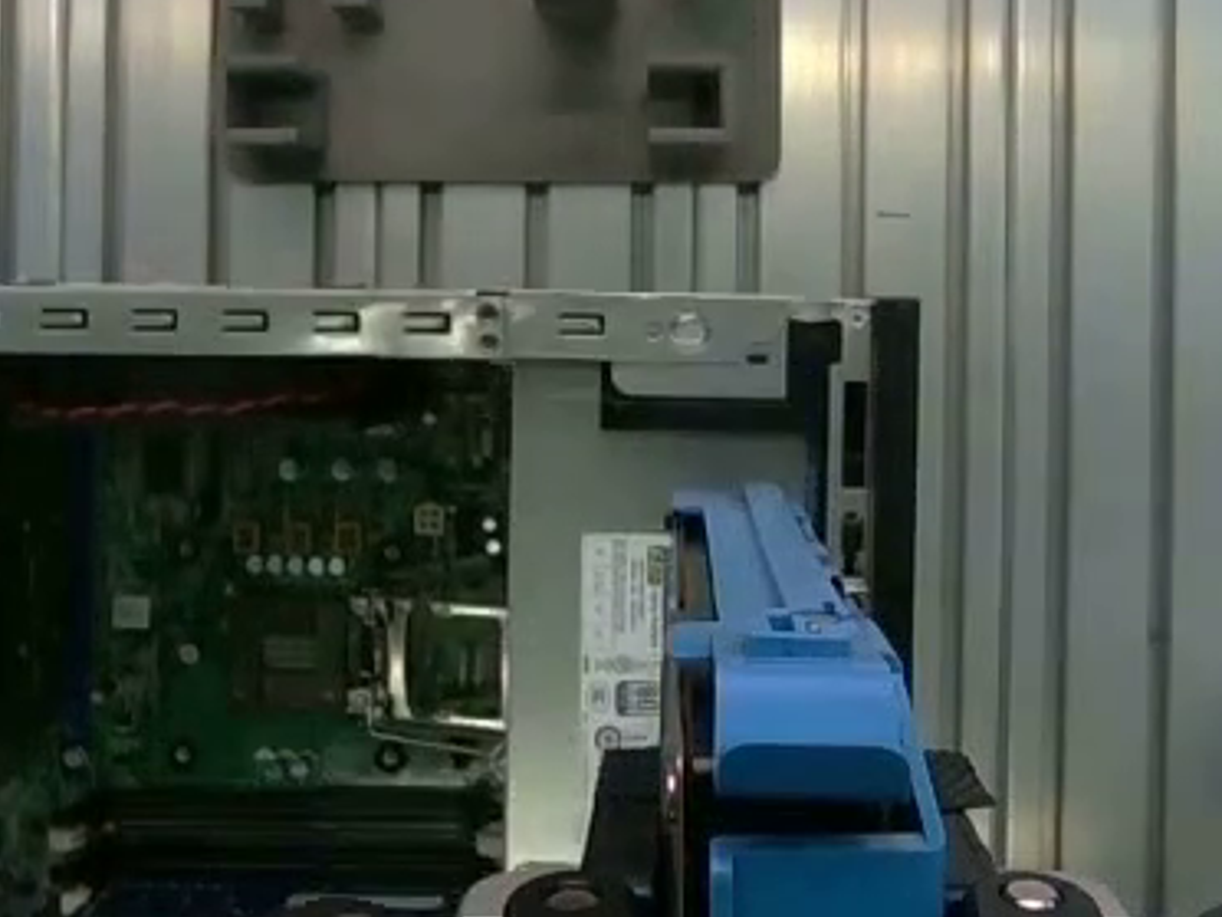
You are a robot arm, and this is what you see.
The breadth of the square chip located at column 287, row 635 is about 3.9 cm.
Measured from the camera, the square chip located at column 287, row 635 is 47.0 cm away.
